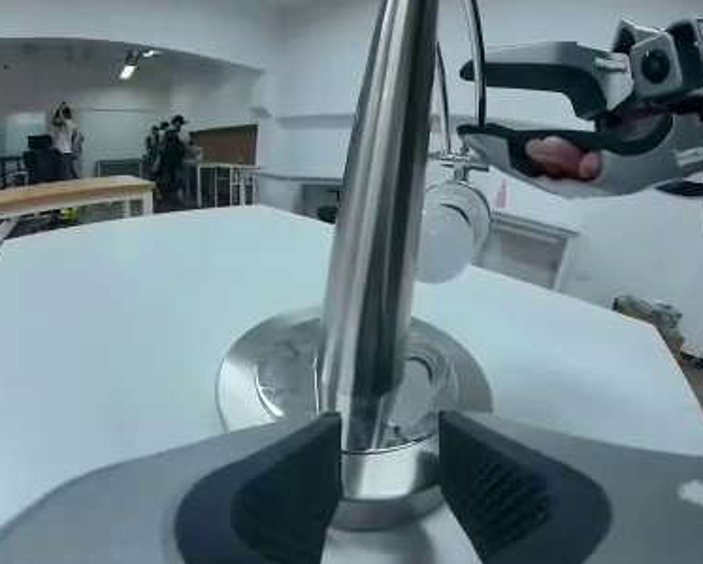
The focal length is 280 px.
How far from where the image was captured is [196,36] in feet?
8.100

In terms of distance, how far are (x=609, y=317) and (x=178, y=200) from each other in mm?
5431

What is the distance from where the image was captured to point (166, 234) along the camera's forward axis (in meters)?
0.461

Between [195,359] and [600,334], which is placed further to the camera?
[600,334]

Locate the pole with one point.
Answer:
(381,157)

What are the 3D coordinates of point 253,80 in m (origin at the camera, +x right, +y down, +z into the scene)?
(-1.517, -2.963, 3.597)

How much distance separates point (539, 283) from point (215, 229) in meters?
2.417

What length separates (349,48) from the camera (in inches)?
99.69

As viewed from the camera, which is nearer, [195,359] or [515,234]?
[195,359]

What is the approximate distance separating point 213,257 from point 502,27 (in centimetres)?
270.2

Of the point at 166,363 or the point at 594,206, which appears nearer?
the point at 166,363

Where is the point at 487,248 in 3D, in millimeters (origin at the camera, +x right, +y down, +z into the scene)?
(1192, -299, 2309)

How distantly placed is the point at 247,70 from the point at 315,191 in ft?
6.505

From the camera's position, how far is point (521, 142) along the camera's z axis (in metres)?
0.132

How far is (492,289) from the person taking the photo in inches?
14.51

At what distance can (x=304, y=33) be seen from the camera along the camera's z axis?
285.7 centimetres

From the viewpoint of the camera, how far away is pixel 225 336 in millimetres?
230

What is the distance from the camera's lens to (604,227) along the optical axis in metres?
1.627
